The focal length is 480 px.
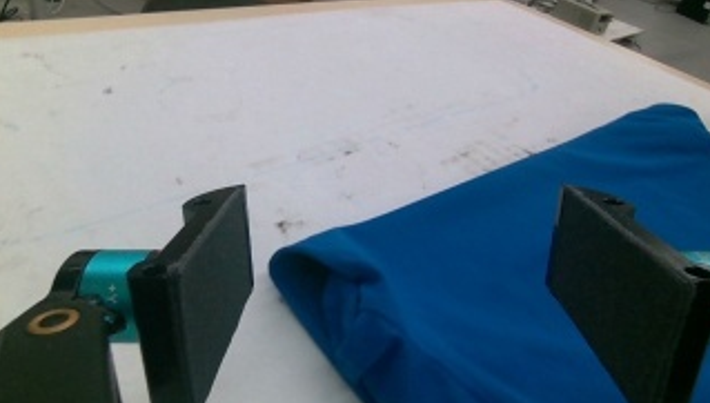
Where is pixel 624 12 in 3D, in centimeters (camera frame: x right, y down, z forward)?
(187.4, -131.6, 335.8)

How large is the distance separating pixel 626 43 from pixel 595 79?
2.785m

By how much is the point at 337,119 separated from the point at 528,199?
127 mm

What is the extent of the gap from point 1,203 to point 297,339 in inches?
5.57

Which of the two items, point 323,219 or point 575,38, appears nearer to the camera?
point 323,219

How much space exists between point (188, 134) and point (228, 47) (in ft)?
0.421

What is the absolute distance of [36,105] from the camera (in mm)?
266

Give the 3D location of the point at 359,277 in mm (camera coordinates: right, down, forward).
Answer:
(2, 27, 172)

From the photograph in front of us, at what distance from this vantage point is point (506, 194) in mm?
272

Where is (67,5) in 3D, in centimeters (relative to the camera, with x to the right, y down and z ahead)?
(-112.3, -76.6, 190.4)

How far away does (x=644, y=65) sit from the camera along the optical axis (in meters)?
0.522

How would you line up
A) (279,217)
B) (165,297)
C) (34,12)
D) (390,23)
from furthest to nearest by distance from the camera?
1. (34,12)
2. (390,23)
3. (279,217)
4. (165,297)

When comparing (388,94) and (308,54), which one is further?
(308,54)

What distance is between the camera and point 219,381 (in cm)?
15.8

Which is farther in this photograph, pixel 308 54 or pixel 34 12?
pixel 34 12

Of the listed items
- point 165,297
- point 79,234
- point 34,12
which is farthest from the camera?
point 34,12

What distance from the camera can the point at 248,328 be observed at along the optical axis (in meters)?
0.176

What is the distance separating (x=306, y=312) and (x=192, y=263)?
0.107 meters

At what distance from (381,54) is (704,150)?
0.251m

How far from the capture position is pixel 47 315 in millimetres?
68

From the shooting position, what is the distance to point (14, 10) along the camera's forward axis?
5.200 ft

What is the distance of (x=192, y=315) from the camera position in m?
0.076

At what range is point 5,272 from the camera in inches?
7.01
